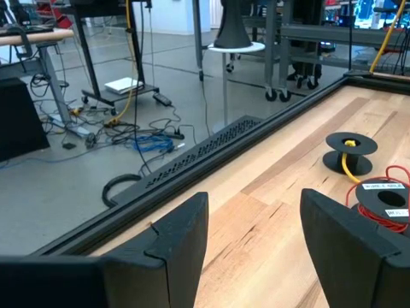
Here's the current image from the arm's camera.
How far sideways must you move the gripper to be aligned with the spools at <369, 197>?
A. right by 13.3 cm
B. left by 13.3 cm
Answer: A
